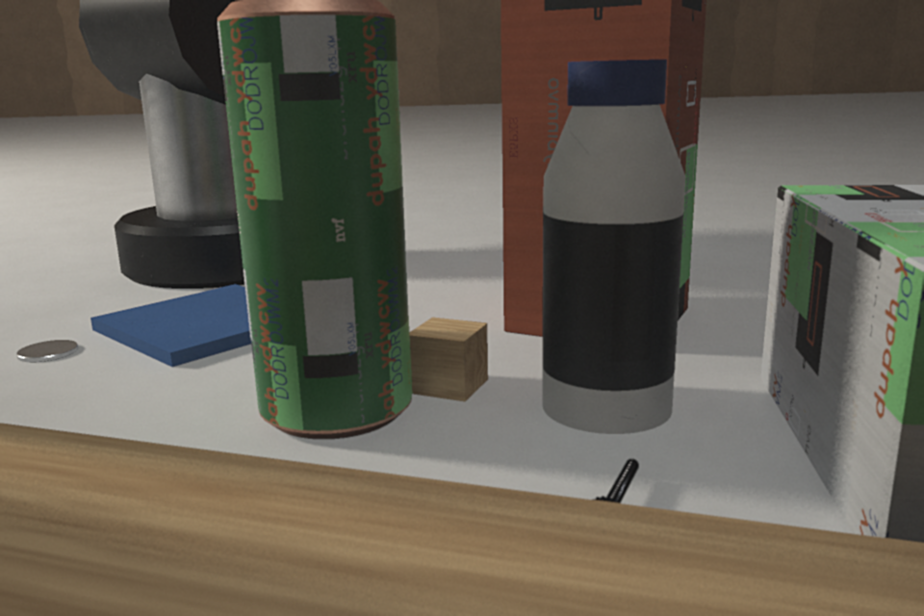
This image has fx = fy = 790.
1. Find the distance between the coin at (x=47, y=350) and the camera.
roughly 34.1 cm
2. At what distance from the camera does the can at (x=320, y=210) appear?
roughly 23.0 cm
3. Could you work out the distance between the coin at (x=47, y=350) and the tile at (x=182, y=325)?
roughly 5.6 cm
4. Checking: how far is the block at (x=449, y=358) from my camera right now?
roughly 27.9 cm
